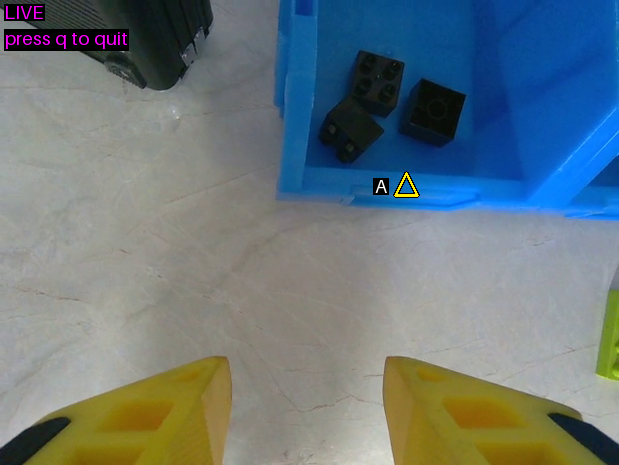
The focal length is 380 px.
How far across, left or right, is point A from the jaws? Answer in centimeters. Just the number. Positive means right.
+5.6
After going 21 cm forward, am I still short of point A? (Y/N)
N
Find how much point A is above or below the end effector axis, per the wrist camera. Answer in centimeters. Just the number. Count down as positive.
-0.5
